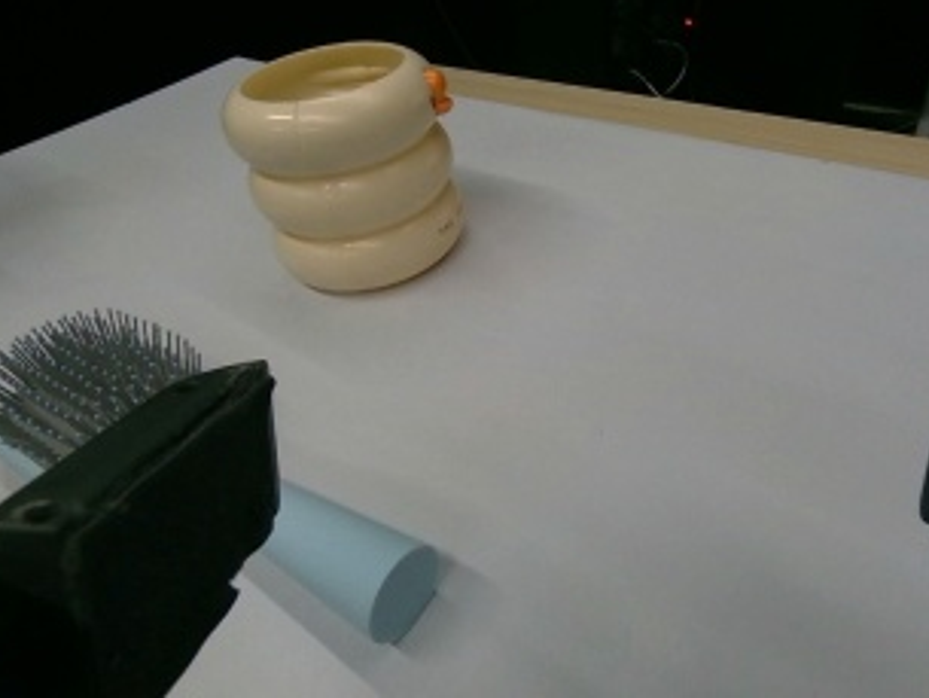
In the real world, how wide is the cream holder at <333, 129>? Best guess: 9.8 cm.
